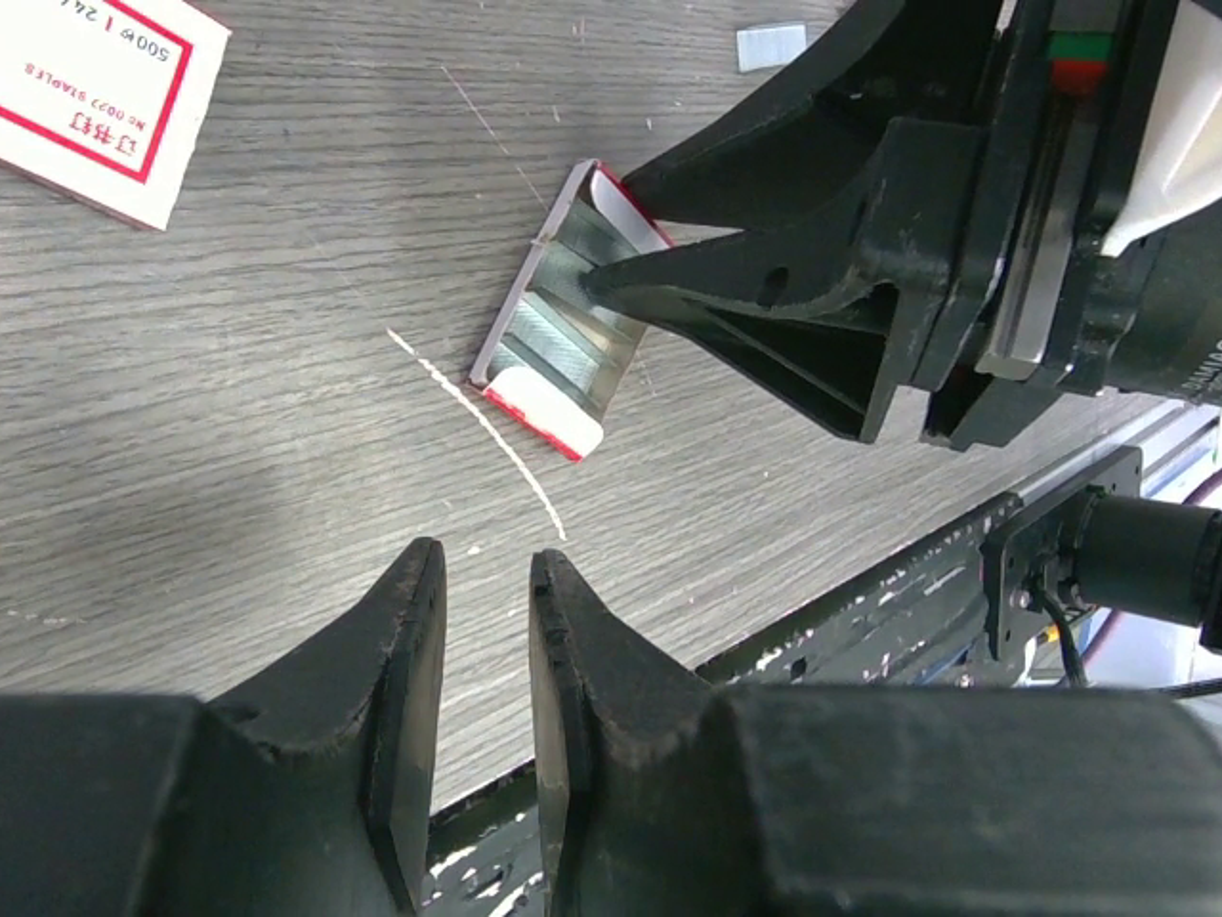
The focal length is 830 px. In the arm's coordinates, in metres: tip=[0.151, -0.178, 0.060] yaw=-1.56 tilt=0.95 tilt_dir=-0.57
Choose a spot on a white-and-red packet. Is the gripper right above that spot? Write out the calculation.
White-and-red packet: pixel (63, 85)
Where the gripper would land: (344, 519)
Gap right in the picture: about -0.057 m
Gap up in the picture: about 0.081 m
Picture right, in the arm's axes = (cos(yaw), sin(yaw)) = (cos(-1.56), sin(-1.56)) = (0.011, -1.000)
Picture up, in the arm's axes = (-sin(yaw), cos(yaw)) = (1.000, 0.011)
Move = gap right * picture right + gap up * picture up = -0.057 * (0.011, -1.000) + 0.081 * (1.000, 0.011) = (0.080, 0.058) m
New position = tip + move = (0.151, -0.178) + (0.080, 0.058) = (0.231, -0.120) m
Distance to move = sqrt(0.080^2 + 0.058^2) = 0.099 m
Lined up (within 0.02 m)? 0.099 >= 0.02, so no
